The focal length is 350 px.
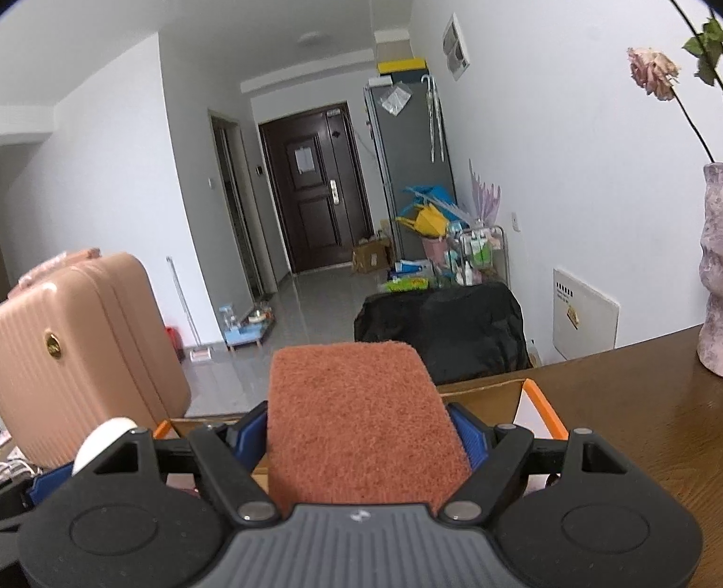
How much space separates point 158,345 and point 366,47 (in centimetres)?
429.7

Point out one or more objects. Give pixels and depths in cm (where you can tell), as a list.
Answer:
- white sponge (104,440)
- wooden table (644,409): 24.9 cm
- mauve vase (719,277)
- rust-orange scouring sponge (361,424): 11.1 cm
- box (540,409): 21.3 cm

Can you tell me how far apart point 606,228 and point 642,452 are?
2.676 ft

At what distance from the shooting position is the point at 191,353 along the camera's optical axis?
8.683ft

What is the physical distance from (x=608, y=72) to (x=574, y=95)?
0.646ft

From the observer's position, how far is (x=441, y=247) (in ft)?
7.491

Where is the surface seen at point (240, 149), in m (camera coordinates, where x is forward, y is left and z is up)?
(3.545, 1.348, 1.647)

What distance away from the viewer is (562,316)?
1145 mm

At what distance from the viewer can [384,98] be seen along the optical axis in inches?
95.85

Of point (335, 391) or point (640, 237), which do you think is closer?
point (335, 391)

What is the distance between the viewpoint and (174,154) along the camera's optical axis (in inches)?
85.65

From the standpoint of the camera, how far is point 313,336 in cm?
267.0

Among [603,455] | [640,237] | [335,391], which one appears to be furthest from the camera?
[640,237]

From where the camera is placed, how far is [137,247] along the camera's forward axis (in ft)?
7.743

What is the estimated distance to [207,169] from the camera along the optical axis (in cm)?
273.3

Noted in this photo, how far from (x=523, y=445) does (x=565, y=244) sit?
48.21 inches

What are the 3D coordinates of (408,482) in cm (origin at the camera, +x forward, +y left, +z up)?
(9.4, -1.4, -5.6)

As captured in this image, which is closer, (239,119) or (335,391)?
(335,391)
